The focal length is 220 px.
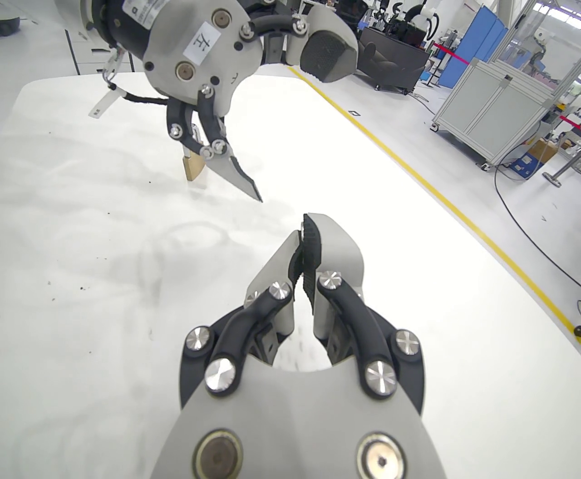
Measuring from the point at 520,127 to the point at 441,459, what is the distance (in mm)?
3229

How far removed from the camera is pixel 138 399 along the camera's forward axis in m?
0.139

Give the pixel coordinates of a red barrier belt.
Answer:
(464, 61)

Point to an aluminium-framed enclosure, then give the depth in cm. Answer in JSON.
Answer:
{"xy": [500, 104], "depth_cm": 220.5}

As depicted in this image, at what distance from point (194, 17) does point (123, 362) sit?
0.240m

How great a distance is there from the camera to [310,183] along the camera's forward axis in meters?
0.324

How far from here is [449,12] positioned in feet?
14.293

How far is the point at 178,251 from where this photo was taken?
21.4 cm

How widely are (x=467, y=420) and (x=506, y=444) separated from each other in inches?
1.78

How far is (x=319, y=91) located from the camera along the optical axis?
282.1cm

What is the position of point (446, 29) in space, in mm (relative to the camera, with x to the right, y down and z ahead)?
(3400, -4594, 4561)

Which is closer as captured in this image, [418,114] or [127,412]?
[127,412]

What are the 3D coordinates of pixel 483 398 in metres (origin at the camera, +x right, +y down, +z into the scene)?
(0.175, 0.158, 0.188)

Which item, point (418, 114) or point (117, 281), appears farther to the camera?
point (418, 114)

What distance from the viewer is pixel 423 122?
3.021 metres

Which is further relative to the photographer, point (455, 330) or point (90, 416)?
point (455, 330)

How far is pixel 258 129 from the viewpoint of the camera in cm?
38.7

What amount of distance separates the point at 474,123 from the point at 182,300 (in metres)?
3.440

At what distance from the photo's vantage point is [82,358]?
0.144 m
